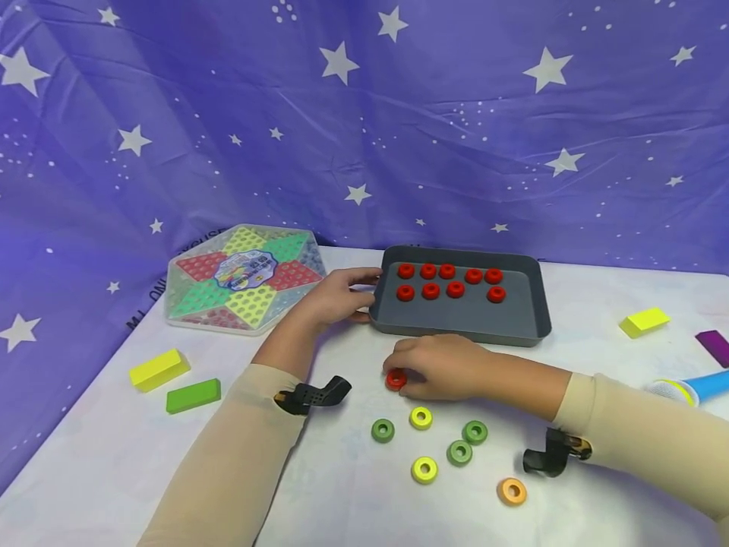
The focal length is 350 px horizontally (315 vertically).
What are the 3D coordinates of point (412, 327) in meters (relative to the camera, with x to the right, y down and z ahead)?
(0.074, 0.092, 0.529)

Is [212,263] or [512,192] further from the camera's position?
[212,263]

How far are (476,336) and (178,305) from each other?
476 millimetres

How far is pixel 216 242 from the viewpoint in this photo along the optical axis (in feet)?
2.290

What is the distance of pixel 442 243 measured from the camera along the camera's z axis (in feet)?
2.060

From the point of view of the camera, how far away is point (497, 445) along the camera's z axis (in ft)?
1.331

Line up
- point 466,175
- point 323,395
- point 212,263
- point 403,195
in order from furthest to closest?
point 212,263 > point 403,195 > point 466,175 > point 323,395

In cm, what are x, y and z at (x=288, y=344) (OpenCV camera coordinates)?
(-8.7, 9.1, 42.0)

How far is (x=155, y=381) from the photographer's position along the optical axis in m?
0.501

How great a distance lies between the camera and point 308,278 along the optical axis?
611 millimetres

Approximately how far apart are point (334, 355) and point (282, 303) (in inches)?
5.41

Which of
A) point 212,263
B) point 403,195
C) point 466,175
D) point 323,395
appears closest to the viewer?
point 323,395

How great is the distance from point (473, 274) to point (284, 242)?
368mm

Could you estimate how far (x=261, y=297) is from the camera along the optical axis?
595 mm

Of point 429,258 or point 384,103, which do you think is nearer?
point 384,103

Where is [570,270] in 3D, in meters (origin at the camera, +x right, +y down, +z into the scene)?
(0.383, -0.006, 0.605)

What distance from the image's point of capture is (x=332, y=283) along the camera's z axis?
1.583 ft

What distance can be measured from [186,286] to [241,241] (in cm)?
13.2

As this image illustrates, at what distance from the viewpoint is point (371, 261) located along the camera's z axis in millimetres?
697

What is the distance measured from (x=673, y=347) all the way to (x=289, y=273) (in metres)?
0.618

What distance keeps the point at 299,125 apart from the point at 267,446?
0.437m

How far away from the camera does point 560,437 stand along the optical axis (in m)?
0.339

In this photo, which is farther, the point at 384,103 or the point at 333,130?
the point at 333,130
